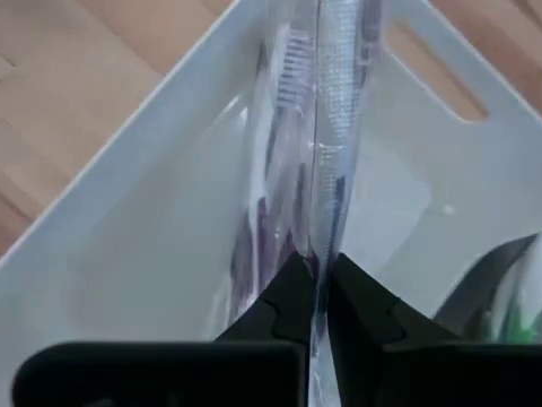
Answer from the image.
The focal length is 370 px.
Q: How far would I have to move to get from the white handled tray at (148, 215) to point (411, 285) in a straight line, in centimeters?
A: Approx. 15.1 centimeters.
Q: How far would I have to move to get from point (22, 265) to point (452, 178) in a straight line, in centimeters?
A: Approx. 23.7 centimeters.
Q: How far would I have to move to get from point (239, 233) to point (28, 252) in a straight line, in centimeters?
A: Approx. 10.5 centimeters.
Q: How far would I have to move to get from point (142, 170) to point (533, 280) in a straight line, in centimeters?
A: Approx. 22.9 centimeters.
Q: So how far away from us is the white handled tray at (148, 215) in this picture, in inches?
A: Approx. 7.5 inches.
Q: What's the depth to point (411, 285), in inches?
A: Approx. 8.2 inches.
